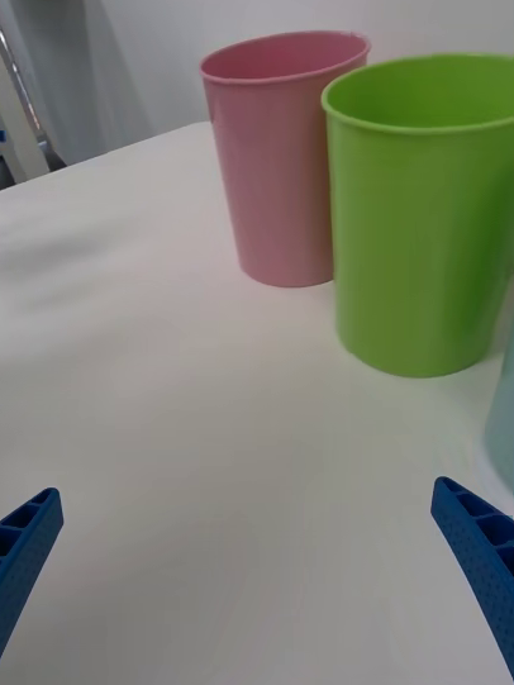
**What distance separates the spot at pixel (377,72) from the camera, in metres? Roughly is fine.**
Its depth is about 0.42 metres.

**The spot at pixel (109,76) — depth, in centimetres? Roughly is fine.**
The depth is 147 centimetres.

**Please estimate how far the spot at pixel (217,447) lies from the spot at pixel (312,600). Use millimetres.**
147 millimetres or so.

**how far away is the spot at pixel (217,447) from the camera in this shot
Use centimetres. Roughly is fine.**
Depth: 42 centimetres.

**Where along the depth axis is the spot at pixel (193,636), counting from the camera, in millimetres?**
313 millimetres from the camera.

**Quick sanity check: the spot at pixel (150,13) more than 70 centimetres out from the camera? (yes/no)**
yes

